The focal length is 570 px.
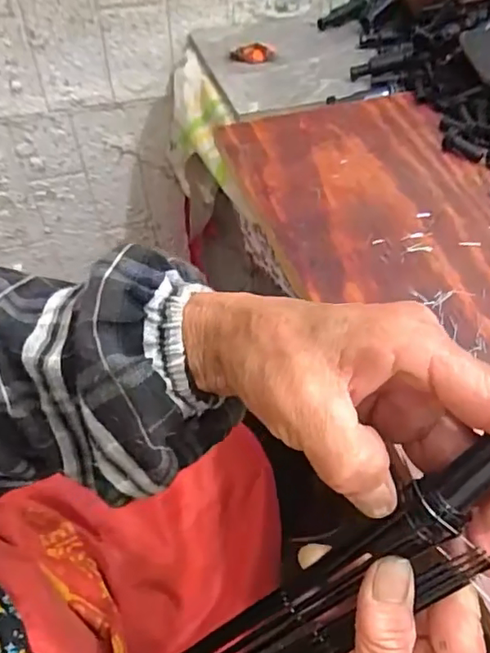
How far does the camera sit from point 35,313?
284mm

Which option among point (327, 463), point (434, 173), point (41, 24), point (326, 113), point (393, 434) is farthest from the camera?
point (41, 24)

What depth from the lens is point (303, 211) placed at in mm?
491

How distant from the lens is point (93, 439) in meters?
0.26

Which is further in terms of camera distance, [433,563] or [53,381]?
[53,381]

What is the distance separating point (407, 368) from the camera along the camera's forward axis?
0.630 ft

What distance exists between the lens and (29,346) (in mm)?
268

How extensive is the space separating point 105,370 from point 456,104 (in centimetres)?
49.2

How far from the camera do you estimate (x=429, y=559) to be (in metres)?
0.21

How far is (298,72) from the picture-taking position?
0.68 meters

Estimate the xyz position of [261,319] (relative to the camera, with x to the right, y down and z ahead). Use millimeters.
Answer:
(7, -1, 223)

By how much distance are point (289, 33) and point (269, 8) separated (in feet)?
0.13

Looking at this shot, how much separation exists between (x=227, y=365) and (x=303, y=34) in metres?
0.65

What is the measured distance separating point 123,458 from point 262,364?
97mm

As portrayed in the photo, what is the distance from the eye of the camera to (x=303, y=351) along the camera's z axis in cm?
20.4

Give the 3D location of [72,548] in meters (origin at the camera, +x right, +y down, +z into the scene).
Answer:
(-0.138, 0.182, 0.446)

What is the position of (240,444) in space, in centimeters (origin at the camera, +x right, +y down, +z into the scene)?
(-0.3, 12.5, 57.1)

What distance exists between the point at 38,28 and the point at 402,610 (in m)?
0.72

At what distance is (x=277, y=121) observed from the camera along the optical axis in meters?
0.59

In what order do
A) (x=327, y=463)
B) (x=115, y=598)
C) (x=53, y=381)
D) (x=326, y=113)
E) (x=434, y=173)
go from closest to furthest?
(x=327, y=463) < (x=53, y=381) < (x=115, y=598) < (x=434, y=173) < (x=326, y=113)

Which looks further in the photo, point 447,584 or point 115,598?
point 115,598

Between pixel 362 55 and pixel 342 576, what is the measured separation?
636 millimetres

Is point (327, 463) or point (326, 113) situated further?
point (326, 113)
